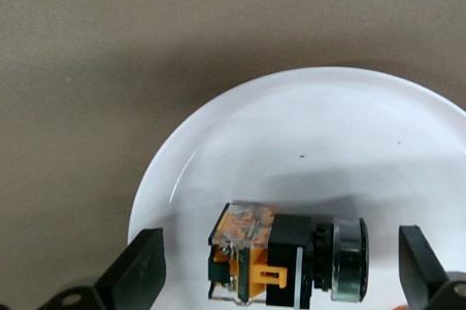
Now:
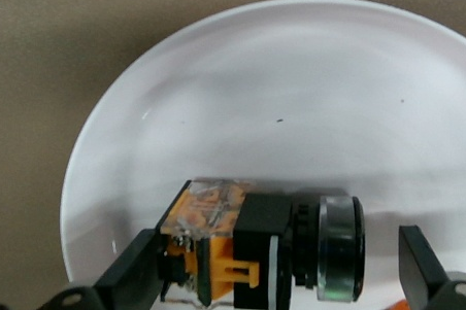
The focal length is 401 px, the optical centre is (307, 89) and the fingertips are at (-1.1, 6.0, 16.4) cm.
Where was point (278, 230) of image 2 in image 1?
[302, 243]
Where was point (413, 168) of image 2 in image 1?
[407, 194]
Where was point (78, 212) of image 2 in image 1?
[141, 227]
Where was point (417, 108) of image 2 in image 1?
[410, 148]
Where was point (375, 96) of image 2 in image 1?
[378, 138]
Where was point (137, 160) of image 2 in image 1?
[188, 185]
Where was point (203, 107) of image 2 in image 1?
[241, 145]
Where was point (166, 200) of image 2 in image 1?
[209, 218]
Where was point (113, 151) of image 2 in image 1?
[170, 179]
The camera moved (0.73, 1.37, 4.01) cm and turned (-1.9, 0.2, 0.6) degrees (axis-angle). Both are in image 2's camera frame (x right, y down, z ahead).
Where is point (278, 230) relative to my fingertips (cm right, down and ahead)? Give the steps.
In image 1: (302, 243)
Lens distortion: small
Without the rotation = (302, 243) rotated by (1.9, -0.2, -0.6) degrees = (302, 228)
Parallax in x = 302 - 278 = 24 px
Pixels from centre = 302 - 307 = -5 px
Depth = (focal length * move right - pixels from centre * move ahead) / parallax = (401 * 0.73 - (-5) * 4.01) / 24 = (292.73 - (-20.05)) / 24 = 312.78 / 24 = 13.0 cm
Right of the camera = (x - centre x) * depth / focal length = (278 - 307) * 13.0 / 401 = -0.9 cm
Down from the camera = (y - centre y) * depth / focal length = (230 - 89) * 13.0 / 401 = 4.6 cm
Offset = (right, down, depth) - fingertips = (-0.9, 4.6, 13.0) - (-1.1, 6.0, 16.4) = (0.2, -1.4, -3.4) cm
Between the fingers? maybe
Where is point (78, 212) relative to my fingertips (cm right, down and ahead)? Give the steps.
In image 1: (141, 227)
Lens distortion: small
Without the rotation = (141, 227) rotated by (1.9, -0.2, -0.6) degrees = (143, 214)
Parallax in x = 143 - 78 = 65 px
Pixels from centre = 143 - 307 = -164 px
Depth = (focal length * move right - pixels from centre * move ahead) / parallax = (401 * 0.73 - (-164) * 4.01) / 65 = (292.73 - (-657.64)) / 65 = 950.37 / 65 = 14.6 cm
Right of the camera = (x - centre x) * depth / focal length = (78 - 307) * 14.6 / 401 = -8.3 cm
Down from the camera = (y - centre y) * depth / focal length = (212 - 89) * 14.6 / 401 = 4.5 cm
Offset = (right, down, depth) - fingertips = (-8.3, 4.5, 14.6) - (-1.1, 6.0, 16.4) = (-7.2, -1.5, -1.8) cm
Between the fingers? no
